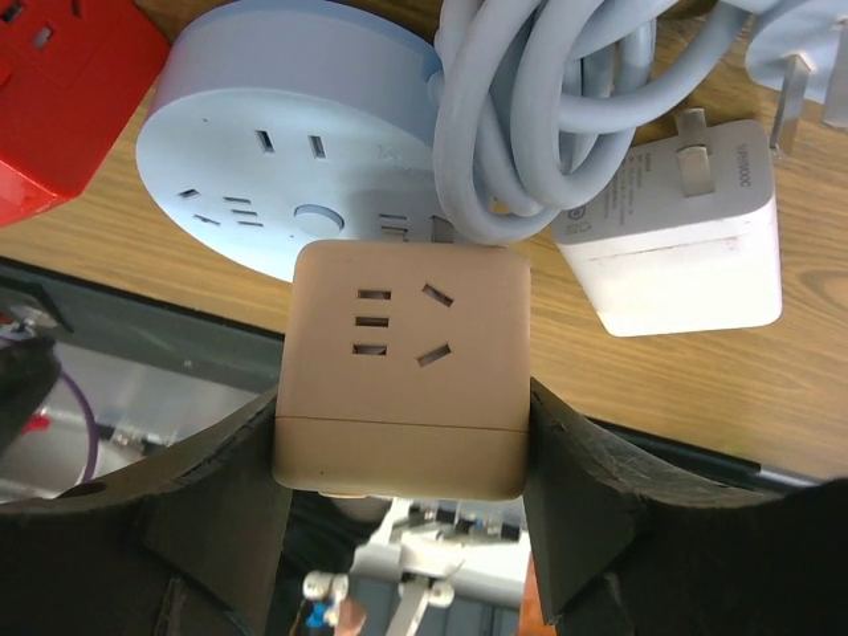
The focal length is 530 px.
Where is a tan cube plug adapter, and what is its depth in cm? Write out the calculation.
Location: (404, 400)
Endpoints: (399, 496), (407, 244)
Apparent size = √((407 - 399)² + (496 - 244)²) = 252 px
Real size ≈ 5.7 cm
Depth = focal length · real size / apparent size = 530 · 5.7 / 252 = 12.0 cm
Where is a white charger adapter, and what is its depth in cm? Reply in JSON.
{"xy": [672, 252], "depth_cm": 13.9}
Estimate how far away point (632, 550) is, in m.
0.060
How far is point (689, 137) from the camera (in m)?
0.129
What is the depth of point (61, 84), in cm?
12.0
